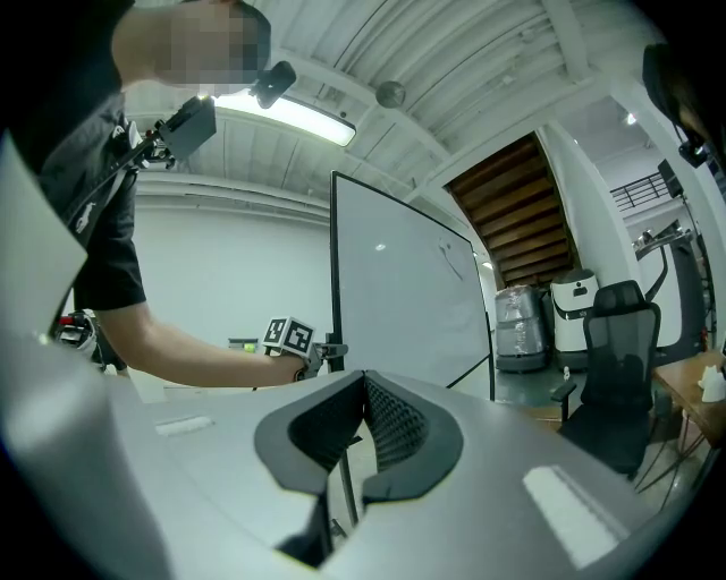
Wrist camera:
**For this image, determine the depth of point [230, 279].**
Somewhere near 1.60 m.

**If I'm looking through this camera, how far away is the whiteboard seen at [398, 305]?**
It's 0.59 m away.

**Estimate the distance between the camera and point [377, 313].**
Its depth is about 0.53 m.

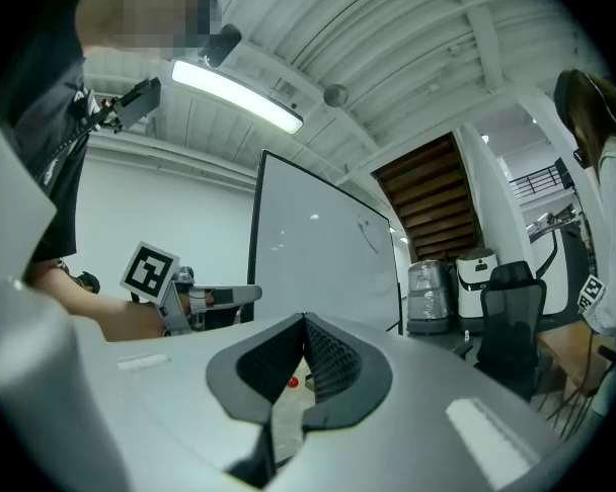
**For this image, determine the depth of the whiteboard seen at [323, 256].**
Somewhere near 0.68 m.

**If I'm looking through this camera, how far away is point [222, 186]?**
It's 2.00 m away.

**Estimate the distance between the camera and point [303, 128].**
Its depth is about 1.51 m.

